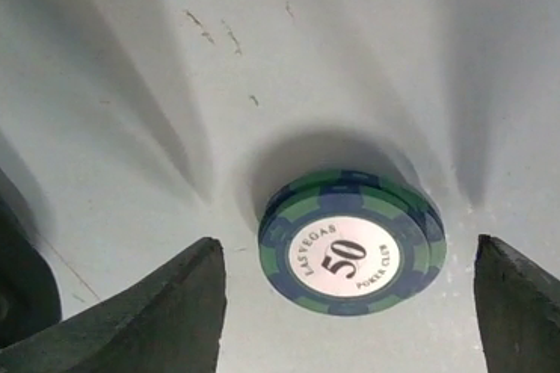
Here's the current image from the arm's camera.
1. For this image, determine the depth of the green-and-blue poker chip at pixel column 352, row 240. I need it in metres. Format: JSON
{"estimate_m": 0.153}
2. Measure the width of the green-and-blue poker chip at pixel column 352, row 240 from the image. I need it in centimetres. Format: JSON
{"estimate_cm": 4.4}
